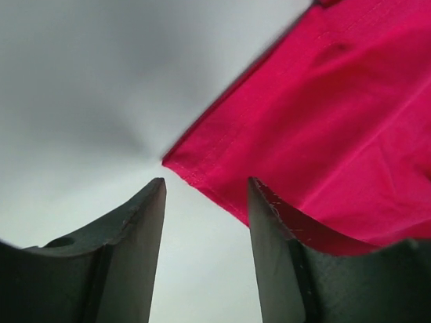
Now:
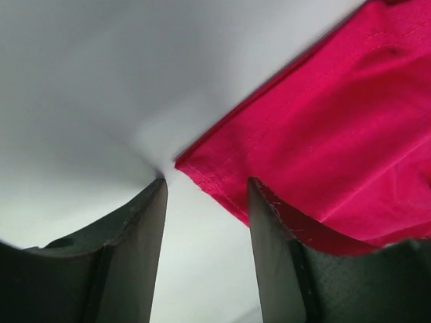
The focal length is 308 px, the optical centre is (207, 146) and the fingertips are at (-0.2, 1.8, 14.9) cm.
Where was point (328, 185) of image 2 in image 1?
[304, 172]
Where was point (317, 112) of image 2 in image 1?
[285, 106]
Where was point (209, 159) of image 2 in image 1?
[191, 155]
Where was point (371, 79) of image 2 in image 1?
[329, 73]
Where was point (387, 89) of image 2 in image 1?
[345, 81]
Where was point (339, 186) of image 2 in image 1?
[314, 173]
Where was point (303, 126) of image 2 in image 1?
[274, 119]
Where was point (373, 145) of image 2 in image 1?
[340, 132]
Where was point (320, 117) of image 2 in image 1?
[288, 110]
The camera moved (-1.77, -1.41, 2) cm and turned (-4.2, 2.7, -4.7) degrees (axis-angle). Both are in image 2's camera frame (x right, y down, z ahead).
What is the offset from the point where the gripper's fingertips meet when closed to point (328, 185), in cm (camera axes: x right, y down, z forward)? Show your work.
In image 1: (304, 172)
Lens distortion: small
Corrected for the turn = (304, 172) rotated by (4.2, -2.7, 4.7) degrees = (286, 156)
Disparity in x = 286 - 328 = -42 px
Pixels from centre = 286 - 207 = 79 px
Depth = (focal length · move right - pixels from centre · move ahead) / disparity = (308 · (-1.77) - 79 · 2) / (-42) = (-545.16 - 158) / (-42) = -703.16 / (-42) = 16.7 cm
Right of the camera = (x - centre x) · depth / focal length = (328 - 207) · 16.7 / 308 = 6.6 cm
Down from the camera = (y - centre y) · depth / focal length = (185 - 146) · 16.7 / 308 = 2.1 cm
Offset = (right, down, depth) - fingertips = (6.6, 2.1, 16.7) - (-0.2, 1.8, 14.9) = (6.8, 0.3, 1.8) cm
Between the fingers? no
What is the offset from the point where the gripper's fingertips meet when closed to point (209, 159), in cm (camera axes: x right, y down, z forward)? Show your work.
In image 1: (191, 155)
Lens distortion: small
Corrected for the turn = (191, 155) rotated by (4.2, -2.7, 4.7) degrees = (177, 130)
Disparity in x = 177 - 209 = -32 px
Pixels from centre = 177 - 207 = -30 px
Depth = (focal length · move right - pixels from centre · move ahead) / disparity = (308 · (-1.77) - (-30) · 2) / (-32) = (-545.16 - (-60)) / (-32) = -485.16 / (-32) = 15.2 cm
Right of the camera = (x - centre x) · depth / focal length = (209 - 207) · 15.2 / 308 = 0.1 cm
Down from the camera = (y - centre y) · depth / focal length = (159 - 146) · 15.2 / 308 = 0.6 cm
Offset = (right, down, depth) - fingertips = (0.1, 0.6, 15.2) - (-0.2, 1.8, 14.9) = (0.3, -1.2, 0.3) cm
Between the fingers? maybe
